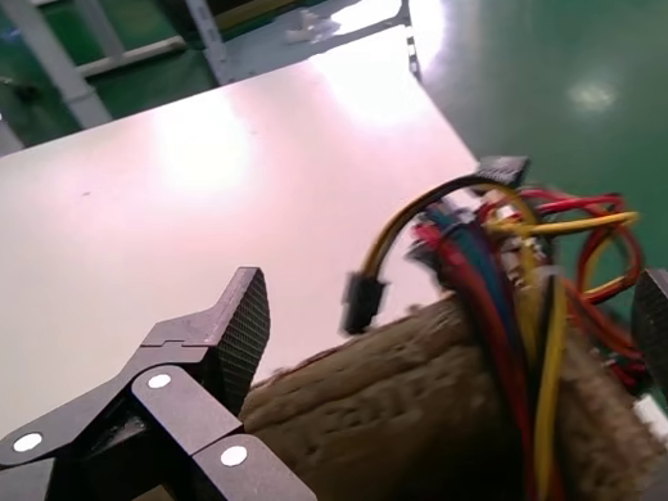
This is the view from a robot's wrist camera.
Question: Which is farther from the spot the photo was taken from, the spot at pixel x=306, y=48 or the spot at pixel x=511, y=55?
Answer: spot at pixel x=511, y=55

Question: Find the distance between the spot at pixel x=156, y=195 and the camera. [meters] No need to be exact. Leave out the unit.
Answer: 0.7

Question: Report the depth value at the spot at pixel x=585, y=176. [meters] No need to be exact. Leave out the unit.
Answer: 1.4

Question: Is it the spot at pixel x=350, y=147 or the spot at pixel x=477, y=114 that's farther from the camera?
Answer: spot at pixel x=477, y=114

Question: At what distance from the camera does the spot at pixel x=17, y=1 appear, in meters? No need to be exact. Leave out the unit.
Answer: 1.1

